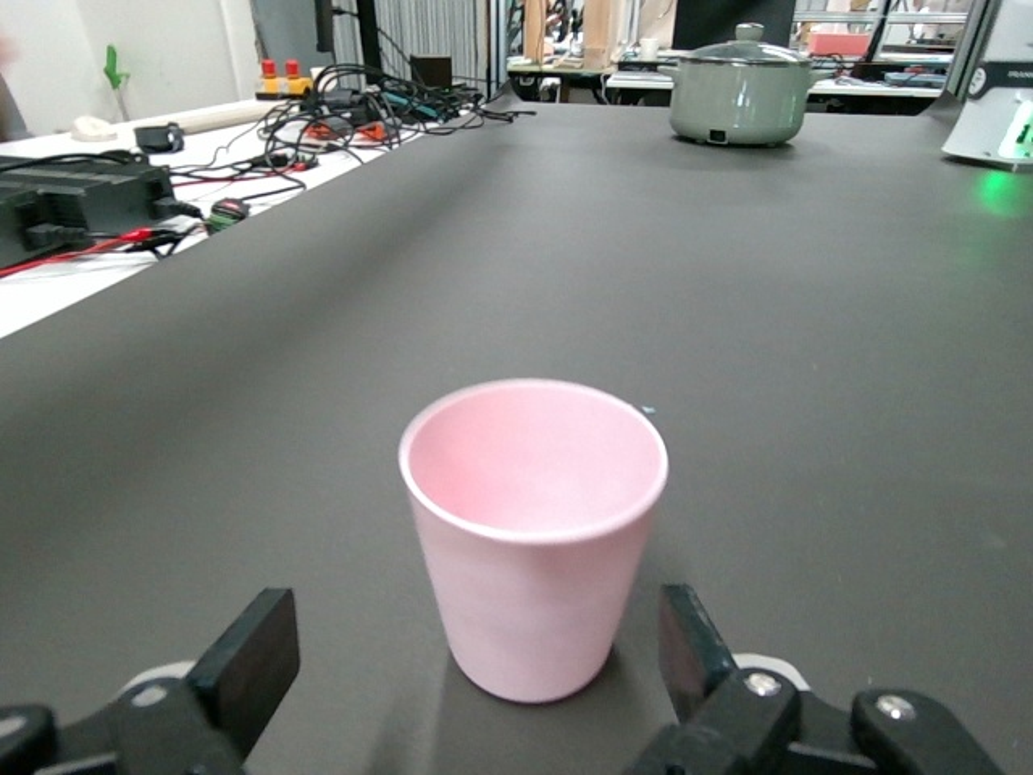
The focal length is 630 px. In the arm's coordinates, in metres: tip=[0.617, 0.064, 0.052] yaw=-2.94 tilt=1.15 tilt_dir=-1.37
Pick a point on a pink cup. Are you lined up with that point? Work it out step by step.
Pink cup: pixel (536, 477)
Spot straight below the gripper: (482, 630)
Error right in the image: about 0.016 m
Error up in the image: about 0.068 m
Image right, in the arm's axes = (cos(yaw), sin(yaw)) = (cos(-2.94), sin(-2.94)) = (-0.980, -0.200)
Image up, in the arm's axes = (-sin(yaw), cos(yaw)) = (0.200, -0.980)
Move = error right * image right + error up * image up = 0.016 * (-0.980, -0.200) + 0.068 * (0.200, -0.980) = (-0.002, -0.070) m
Goal = tip + move = (0.617, 0.064) + (-0.002, -0.070) = (0.615, -0.006) m
Length of the move = sqrt((-0.002)^2 + (-0.070)^2) = 0.070 m
Lined up (within 0.02 m)? 0.070 >= 0.02, so no
